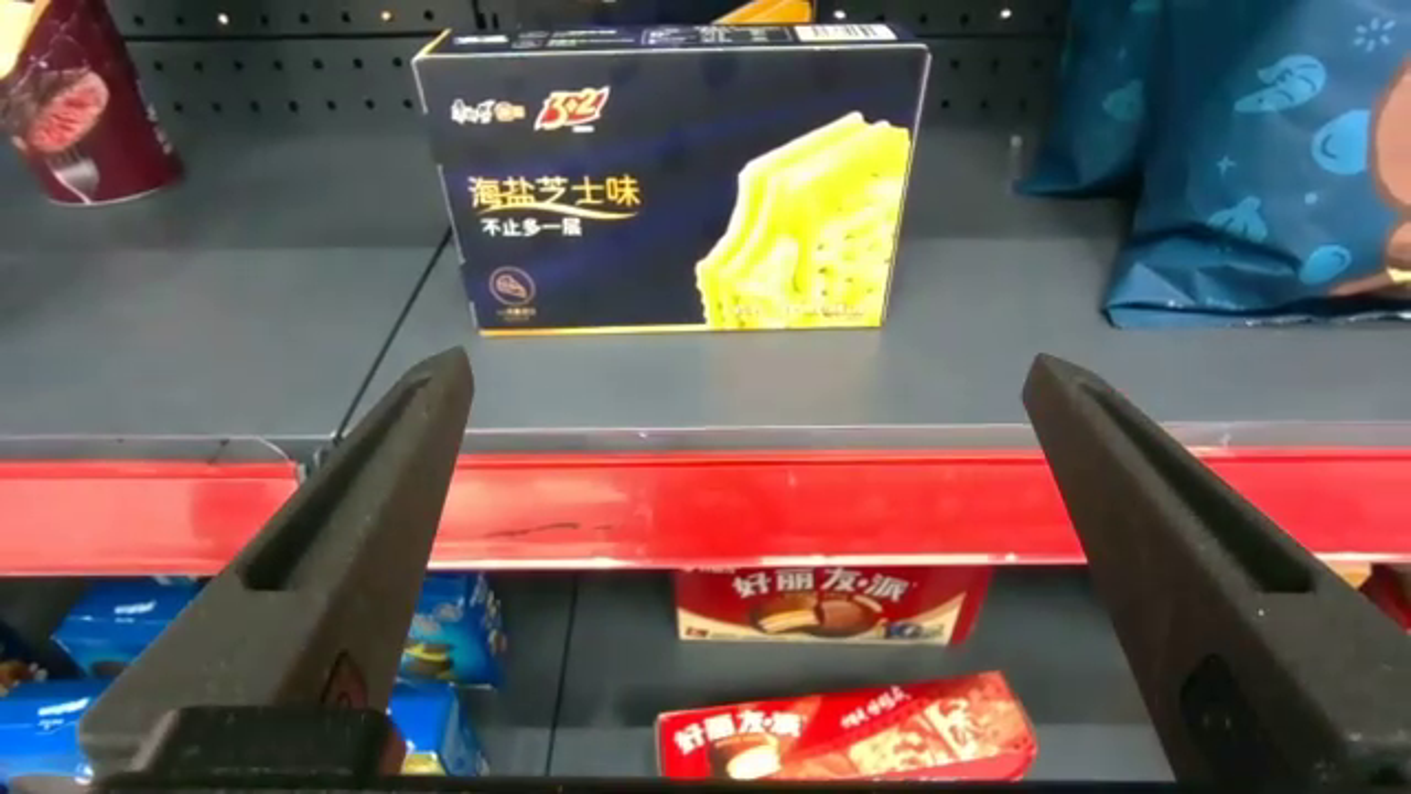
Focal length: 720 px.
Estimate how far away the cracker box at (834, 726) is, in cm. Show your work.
Real size ≈ 24.6 cm
Edges: (658, 726), (1030, 726)
Size in pixels = 1030 - 658 = 372 px
Distance from the camera = focal length · real size / size in pixels = 720 · 24.6 / 372 = 47.6 cm
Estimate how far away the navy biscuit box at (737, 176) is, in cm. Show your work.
Real size ≈ 16.9 cm
Edges: (444, 183), (907, 173)
Size in pixels = √((907 - 444)² + (183 - 173)²) = 463 px
Distance from the camera = focal length · real size / size in pixels = 720 · 16.9 / 463 = 26.3 cm
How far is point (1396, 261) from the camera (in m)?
0.250
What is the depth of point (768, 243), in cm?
27.4
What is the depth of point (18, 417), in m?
0.252
